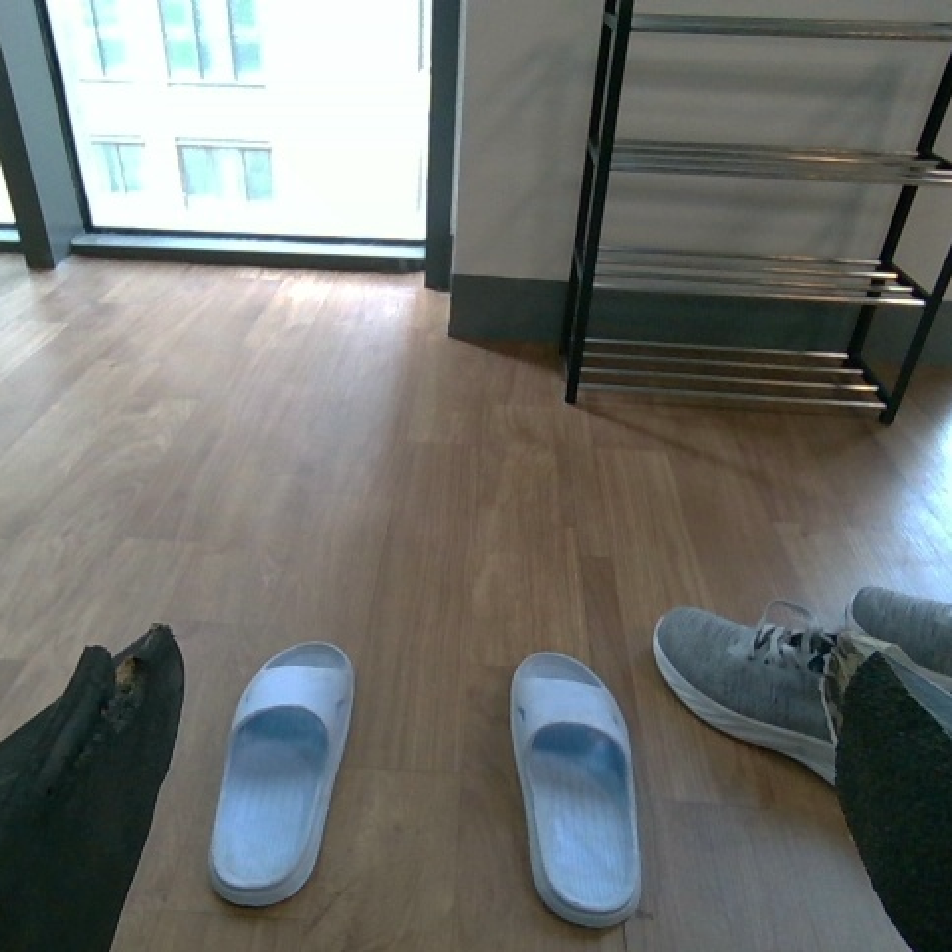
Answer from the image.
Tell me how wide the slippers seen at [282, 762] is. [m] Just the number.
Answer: 0.09
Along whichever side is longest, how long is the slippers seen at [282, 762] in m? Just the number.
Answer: 0.23
